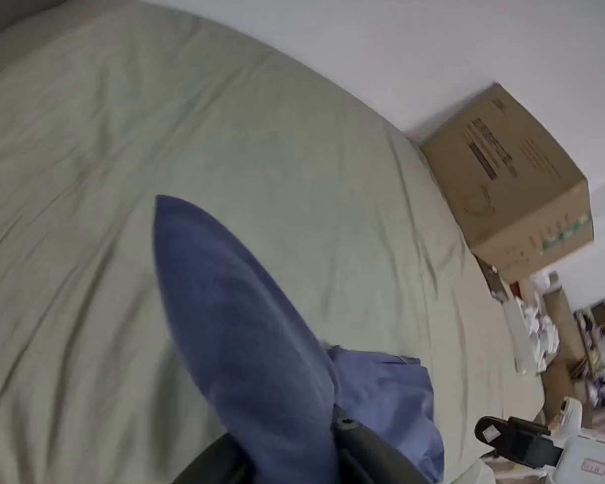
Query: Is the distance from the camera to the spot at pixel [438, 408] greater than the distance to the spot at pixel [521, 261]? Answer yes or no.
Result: no
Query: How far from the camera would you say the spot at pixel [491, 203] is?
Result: I'd say 85.6 cm.
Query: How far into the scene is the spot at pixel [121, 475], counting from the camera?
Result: 12.6 cm from the camera.
